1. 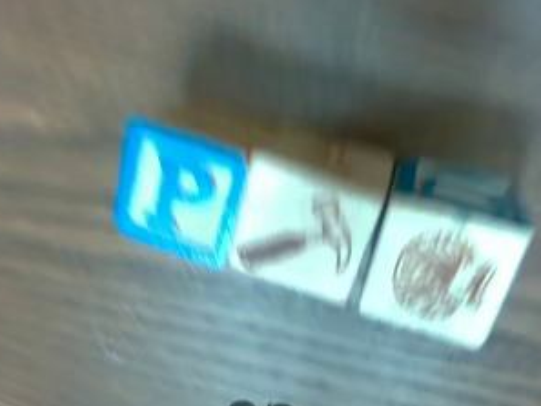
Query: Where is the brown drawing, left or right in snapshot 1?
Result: right
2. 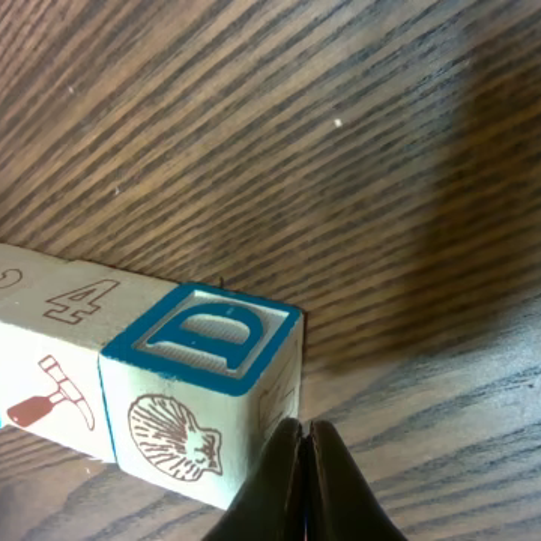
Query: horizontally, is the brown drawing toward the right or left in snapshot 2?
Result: left
